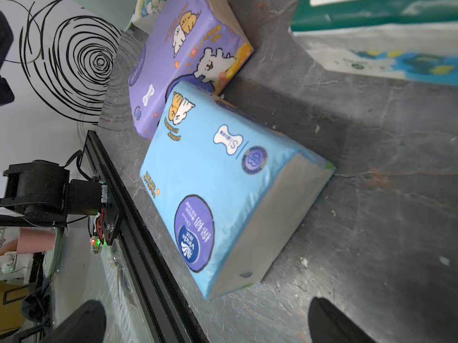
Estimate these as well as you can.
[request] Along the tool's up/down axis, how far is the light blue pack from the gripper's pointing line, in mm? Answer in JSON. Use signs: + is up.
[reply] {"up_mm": 32}
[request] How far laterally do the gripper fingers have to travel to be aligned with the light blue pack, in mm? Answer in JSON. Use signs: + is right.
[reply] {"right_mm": 15}
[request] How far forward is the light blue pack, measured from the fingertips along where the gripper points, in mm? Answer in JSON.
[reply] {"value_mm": 50}
